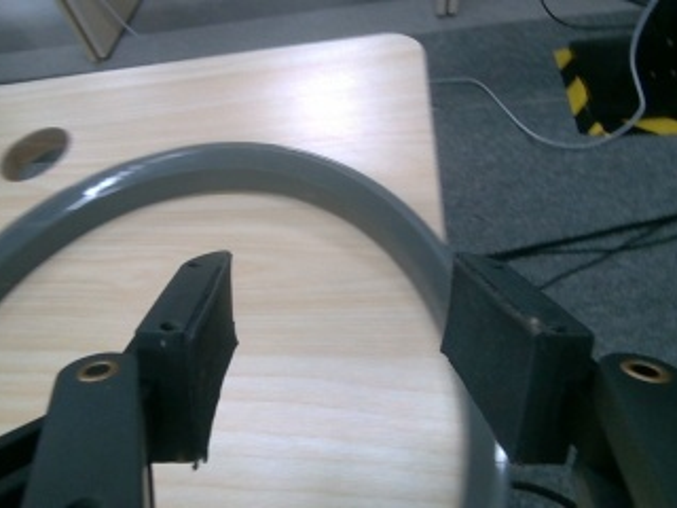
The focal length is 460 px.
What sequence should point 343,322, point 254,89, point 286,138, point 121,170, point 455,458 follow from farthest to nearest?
point 254,89 → point 286,138 → point 121,170 → point 343,322 → point 455,458

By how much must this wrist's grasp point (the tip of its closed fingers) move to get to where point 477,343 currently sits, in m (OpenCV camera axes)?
(0.027, 0.010, -0.023)

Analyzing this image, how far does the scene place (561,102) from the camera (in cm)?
116.7

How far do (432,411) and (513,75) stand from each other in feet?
4.179

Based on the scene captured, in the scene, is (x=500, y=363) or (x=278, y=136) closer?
(x=500, y=363)

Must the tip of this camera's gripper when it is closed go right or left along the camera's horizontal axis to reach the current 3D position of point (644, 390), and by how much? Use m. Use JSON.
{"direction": "right", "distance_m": 0.042}

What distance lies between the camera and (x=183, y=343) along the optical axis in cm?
6.9

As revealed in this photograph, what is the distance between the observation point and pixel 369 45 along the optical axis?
0.301 meters

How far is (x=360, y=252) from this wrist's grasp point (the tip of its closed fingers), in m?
0.097

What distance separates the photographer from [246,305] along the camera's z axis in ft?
0.657

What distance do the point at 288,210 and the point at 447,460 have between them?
0.130m

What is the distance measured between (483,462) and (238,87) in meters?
0.252

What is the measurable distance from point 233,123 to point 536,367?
0.792 feet

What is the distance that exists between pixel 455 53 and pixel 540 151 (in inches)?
16.87

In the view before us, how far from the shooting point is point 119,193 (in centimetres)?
23.4

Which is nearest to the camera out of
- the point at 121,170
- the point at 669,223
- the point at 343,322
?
the point at 343,322

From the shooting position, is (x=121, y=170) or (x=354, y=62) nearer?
(x=121, y=170)

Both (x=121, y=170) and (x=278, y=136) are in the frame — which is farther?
(x=278, y=136)

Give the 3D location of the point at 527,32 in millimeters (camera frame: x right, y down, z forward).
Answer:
(530, -625, 1343)

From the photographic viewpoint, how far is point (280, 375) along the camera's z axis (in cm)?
18.1

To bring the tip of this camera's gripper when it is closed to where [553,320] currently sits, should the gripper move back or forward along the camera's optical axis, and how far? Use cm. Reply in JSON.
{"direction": "back", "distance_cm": 3.8}

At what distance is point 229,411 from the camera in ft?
0.574

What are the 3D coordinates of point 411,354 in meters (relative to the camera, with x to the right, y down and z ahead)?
(0.028, 0.039, 0.180)

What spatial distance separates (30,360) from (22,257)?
5.8 centimetres

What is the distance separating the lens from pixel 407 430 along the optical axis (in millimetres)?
165

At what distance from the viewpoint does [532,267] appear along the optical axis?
0.928 metres

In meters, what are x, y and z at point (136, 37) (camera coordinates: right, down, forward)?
(-0.740, -0.796, 1.619)
